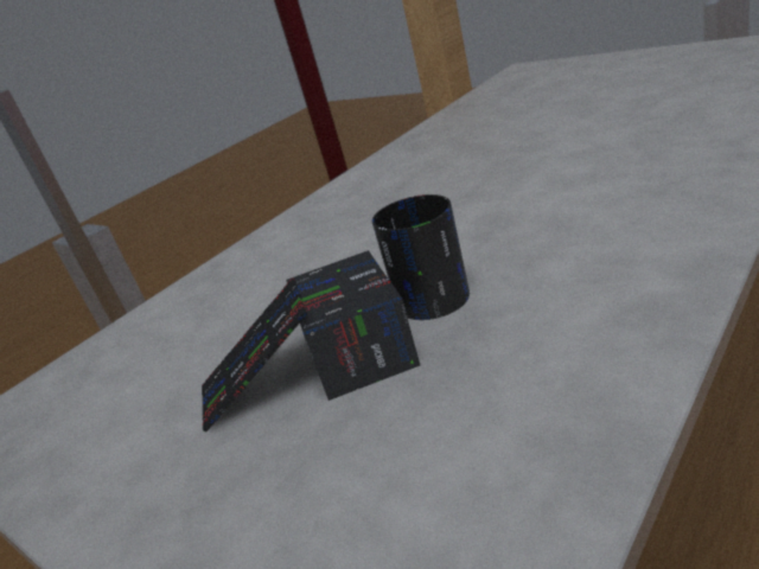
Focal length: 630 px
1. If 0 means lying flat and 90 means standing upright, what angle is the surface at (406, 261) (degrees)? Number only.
89
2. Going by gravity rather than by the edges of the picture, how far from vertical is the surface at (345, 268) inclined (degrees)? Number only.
90
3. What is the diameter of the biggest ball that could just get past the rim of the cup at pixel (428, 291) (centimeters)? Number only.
8.7
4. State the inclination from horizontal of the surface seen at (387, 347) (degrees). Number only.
90
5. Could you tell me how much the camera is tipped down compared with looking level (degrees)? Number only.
28
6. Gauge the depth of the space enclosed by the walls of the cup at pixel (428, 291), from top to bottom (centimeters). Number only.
11.4
